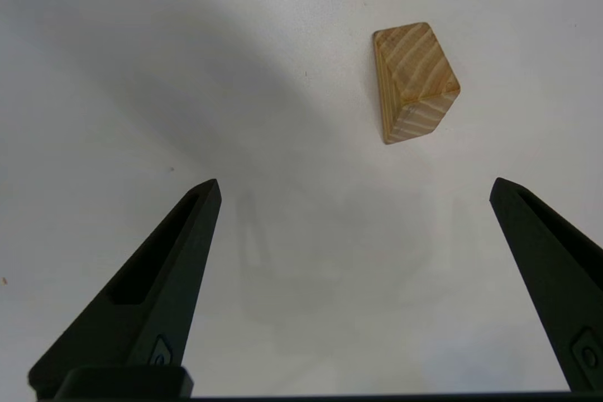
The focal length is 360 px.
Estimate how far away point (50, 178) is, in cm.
13.5
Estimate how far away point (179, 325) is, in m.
0.085
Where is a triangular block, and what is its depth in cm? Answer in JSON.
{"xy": [415, 81], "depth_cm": 13.8}
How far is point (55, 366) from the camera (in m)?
0.061
